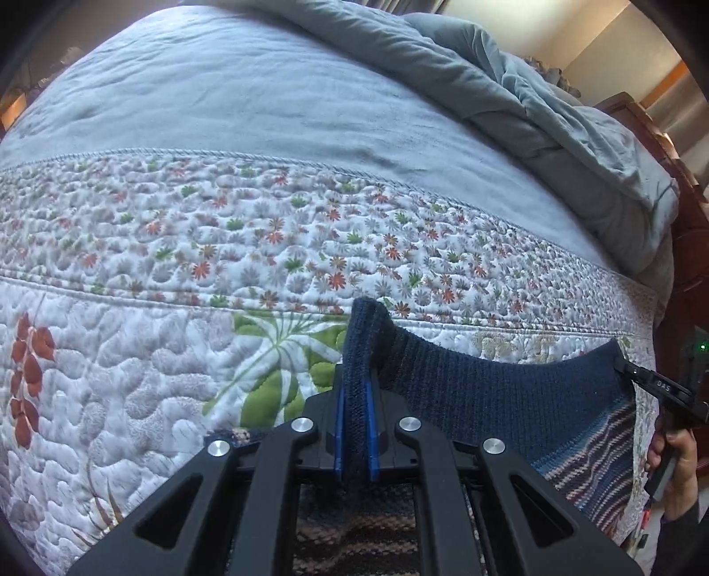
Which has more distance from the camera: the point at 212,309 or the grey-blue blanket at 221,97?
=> the grey-blue blanket at 221,97
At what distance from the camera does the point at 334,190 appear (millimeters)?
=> 247 mm
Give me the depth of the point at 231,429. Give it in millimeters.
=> 136 mm
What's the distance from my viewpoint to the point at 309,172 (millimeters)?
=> 245 mm
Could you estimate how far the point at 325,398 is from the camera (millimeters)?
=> 95 mm
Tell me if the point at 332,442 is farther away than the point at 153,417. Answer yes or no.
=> no
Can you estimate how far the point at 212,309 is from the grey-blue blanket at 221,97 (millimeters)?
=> 303 mm
